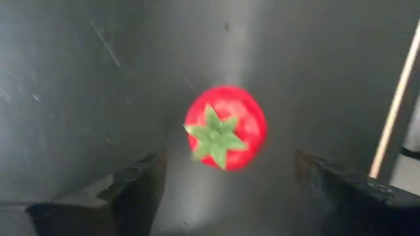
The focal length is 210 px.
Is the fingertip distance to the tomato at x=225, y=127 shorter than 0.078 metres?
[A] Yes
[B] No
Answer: A
